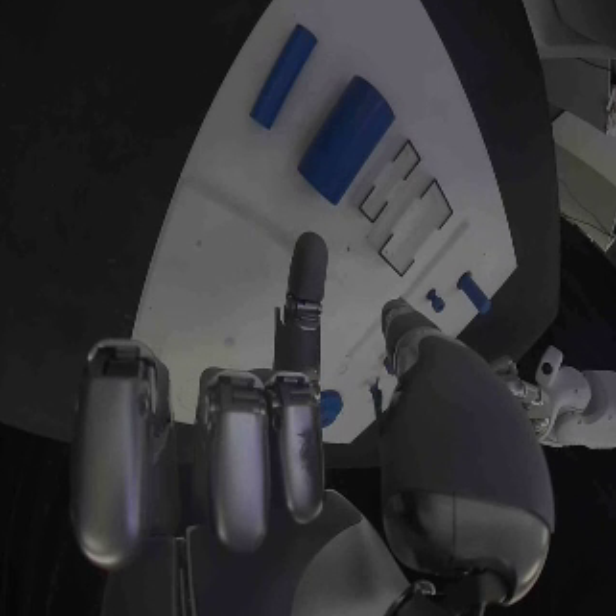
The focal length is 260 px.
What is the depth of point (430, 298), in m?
0.27
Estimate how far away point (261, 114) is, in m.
0.12
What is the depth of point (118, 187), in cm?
12.3
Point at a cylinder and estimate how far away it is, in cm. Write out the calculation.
Location: (348, 135)
Edges: (313, 187), (377, 92)
Size in pixels = √((377 − 313)² + (187 − 92)²) = 115 px
Actual size ≈ 6.0 cm
Distance from the camera = focal length × actual size ÷ size in pixels = 260 × 6.0 ÷ 115 = 13.6 cm
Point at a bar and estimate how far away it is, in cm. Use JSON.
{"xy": [284, 71], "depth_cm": 10.8}
